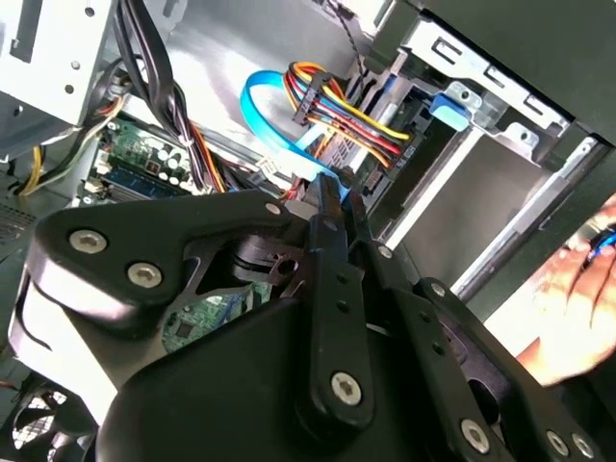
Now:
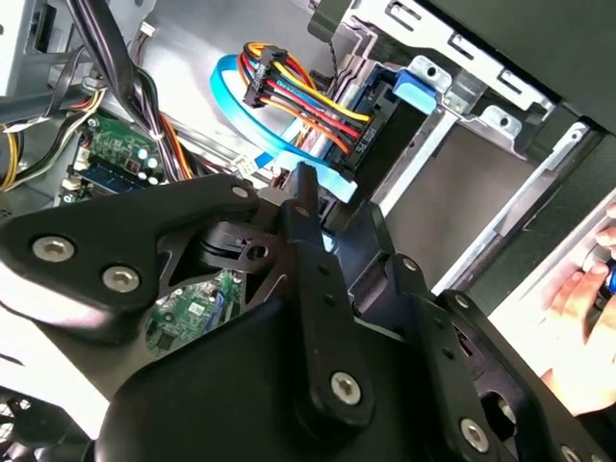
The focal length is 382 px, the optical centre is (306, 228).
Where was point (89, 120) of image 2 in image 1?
[109, 124]
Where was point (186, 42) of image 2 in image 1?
[203, 46]
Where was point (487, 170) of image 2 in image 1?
[496, 169]
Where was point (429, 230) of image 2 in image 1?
[441, 222]
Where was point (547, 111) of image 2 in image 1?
[562, 128]
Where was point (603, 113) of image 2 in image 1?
[610, 130]
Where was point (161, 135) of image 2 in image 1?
[191, 141]
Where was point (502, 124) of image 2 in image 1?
[523, 138]
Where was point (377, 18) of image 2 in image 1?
[423, 53]
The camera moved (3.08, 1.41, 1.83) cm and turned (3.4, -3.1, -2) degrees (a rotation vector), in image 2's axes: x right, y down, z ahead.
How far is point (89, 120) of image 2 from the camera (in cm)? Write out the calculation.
Same point in image 1: (109, 124)
Lens distortion: small
Corrected for the turn = (109, 124) rotated by (-3.4, 3.1, 2) degrees = (140, 144)
Shift in x = 140 - 89 = 51 px
Pixels from centre = 140 - 306 = -166 px
Depth = (focal length × move right - pixels from centre × move ahead) / shift = (382 × 3.08 - (-166) × 1.83) / 51 = (1176.56 - (-303.78)) / 51 = 1480.34 / 51 = 29.0 cm
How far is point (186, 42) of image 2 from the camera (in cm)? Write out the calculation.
Same point in image 1: (203, 46)
Lens distortion: small
Corrected for the turn = (203, 46) rotated by (-3.4, 3.1, 2) degrees = (233, 72)
Shift in x = 233 - 186 = 47 px
Pixels from centre = 233 - 306 = -73 px
Depth = (focal length × move right - pixels from centre × move ahead) / shift = (382 × 3.08 - (-73) × 1.83) / 47 = (1176.56 - (-133.59)) / 47 = 1310.15 / 47 = 27.9 cm
